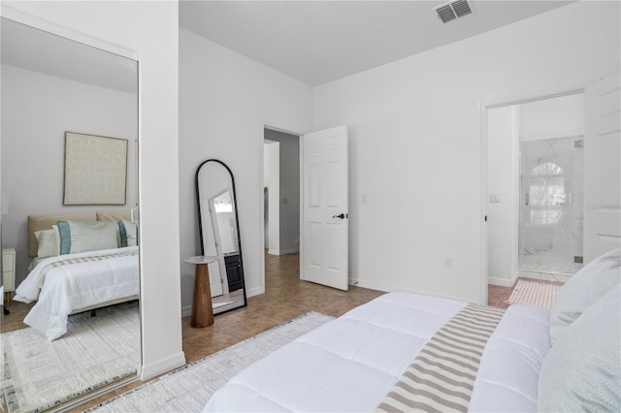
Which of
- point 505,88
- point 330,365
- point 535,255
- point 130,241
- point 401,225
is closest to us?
point 330,365

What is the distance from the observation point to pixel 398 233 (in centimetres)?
389

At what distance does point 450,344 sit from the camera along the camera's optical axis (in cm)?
115

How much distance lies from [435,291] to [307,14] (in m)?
3.17

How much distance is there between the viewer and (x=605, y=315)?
747 millimetres

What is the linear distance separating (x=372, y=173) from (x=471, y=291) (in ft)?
5.86

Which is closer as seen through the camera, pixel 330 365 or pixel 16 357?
pixel 330 365

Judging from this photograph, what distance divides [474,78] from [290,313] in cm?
311

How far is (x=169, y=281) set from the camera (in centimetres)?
212

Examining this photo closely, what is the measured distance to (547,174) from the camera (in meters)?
4.70

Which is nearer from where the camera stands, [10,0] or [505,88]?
[10,0]

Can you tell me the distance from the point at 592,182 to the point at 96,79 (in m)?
3.63

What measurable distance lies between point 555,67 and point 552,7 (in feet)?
1.69

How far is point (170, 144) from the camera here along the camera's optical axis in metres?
2.12

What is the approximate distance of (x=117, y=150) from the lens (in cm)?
195

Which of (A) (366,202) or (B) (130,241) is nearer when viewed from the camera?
(B) (130,241)

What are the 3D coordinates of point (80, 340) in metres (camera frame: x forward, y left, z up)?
(1.83, 1.34, -0.78)

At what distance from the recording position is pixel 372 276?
4.12 metres

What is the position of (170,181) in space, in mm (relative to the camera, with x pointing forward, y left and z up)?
(2109, 937, 165)

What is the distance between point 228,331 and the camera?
2.77 meters

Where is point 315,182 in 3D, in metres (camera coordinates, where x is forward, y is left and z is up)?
(4.39, -0.07, 0.33)

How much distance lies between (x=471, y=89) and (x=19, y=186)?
12.4 feet

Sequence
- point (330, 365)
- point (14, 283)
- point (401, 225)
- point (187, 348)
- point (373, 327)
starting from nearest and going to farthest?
point (330, 365)
point (373, 327)
point (14, 283)
point (187, 348)
point (401, 225)
